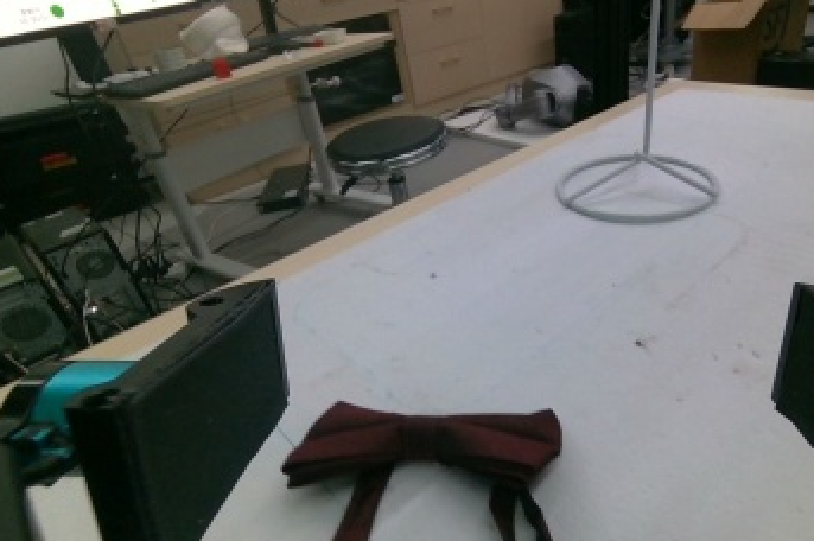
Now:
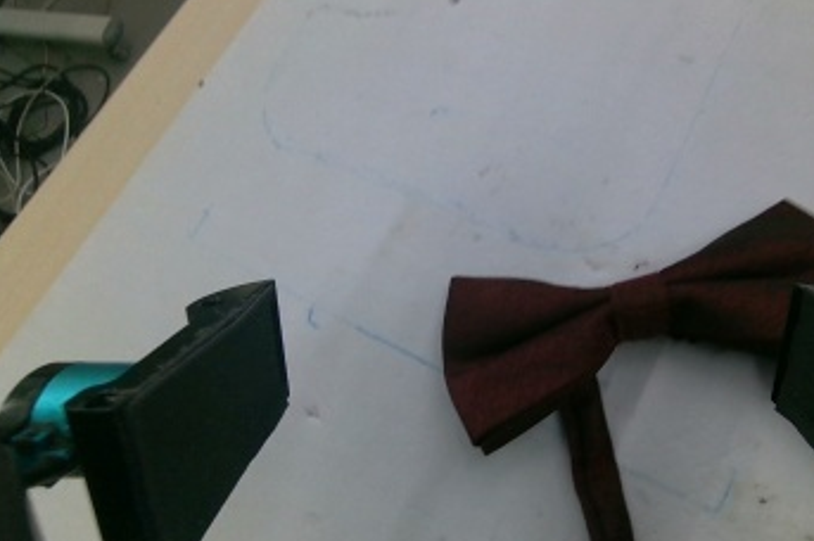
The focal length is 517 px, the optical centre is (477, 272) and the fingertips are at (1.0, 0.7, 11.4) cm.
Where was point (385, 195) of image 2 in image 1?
[333, 357]
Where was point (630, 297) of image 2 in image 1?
[417, 422]
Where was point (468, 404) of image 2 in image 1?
[296, 454]
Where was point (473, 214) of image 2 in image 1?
[374, 378]
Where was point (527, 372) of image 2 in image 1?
[338, 446]
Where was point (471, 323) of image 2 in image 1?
[328, 421]
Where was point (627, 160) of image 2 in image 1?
[477, 372]
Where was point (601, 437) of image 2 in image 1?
[368, 513]
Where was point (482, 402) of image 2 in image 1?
[304, 455]
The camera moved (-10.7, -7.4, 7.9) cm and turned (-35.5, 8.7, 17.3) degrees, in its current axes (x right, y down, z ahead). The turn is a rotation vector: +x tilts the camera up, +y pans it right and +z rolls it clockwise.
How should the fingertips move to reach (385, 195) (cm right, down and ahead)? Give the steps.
In image 1: (333, 357)
Lens distortion: small
With the camera's turn undone = (333, 357) rotated by (35.5, -8.7, -17.3) degrees = (213, 80)
Parallax in x = 213 - 385 = -172 px
Pixels from centre = 213 - 477 = -264 px
Depth = (focal length × move right - pixels from centre × move ahead) / parallax = (517 × (-10.7) - (-264) × 7.9) / (-172) = (-5531.9 - (-2085.6)) / (-172) = -3446.3 / (-172) = 20.0 cm
Right of the camera = (x - centre x) × depth / focal length = (385 - 477) × 20.0 / 517 = -3.6 cm
Down from the camera = (y - centre y) × depth / focal length = (195 - 272) × 20.0 / 517 = -3.0 cm
Offset = (right, down, depth) - fingertips = (-3.6, -3.0, 20.0) - (1.0, 0.7, 11.4) = (-4.6, -3.7, 8.6) cm
Would closing now pinch that exact spot? no
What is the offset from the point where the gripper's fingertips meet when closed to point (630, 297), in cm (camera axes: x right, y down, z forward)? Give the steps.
In image 1: (417, 422)
Lens distortion: small
With the camera's turn undone = (417, 422) rotated by (35.5, -8.7, -17.3) degrees = (332, 120)
Parallax in x = 332 - 630 = -298 px
Pixels from centre = 332 - 477 = -145 px
Depth = (focal length × move right - pixels from centre × move ahead) / parallax = (517 × (-10.7) - (-145) × 7.9) / (-298) = (-5531.9 - (-1145.5)) / (-298) = -4386.4 / (-298) = 14.7 cm
Right of the camera = (x - centre x) × depth / focal length = (630 - 477) × 14.7 / 517 = 4.4 cm
Down from the camera = (y - centre y) × depth / focal length = (297 - 272) × 14.7 / 517 = 0.7 cm
Offset = (right, down, depth) - fingertips = (4.4, 0.7, 14.7) - (1.0, 0.7, 11.4) = (3.4, 0.0, 3.3) cm
Would closing now pinch that exact spot? no
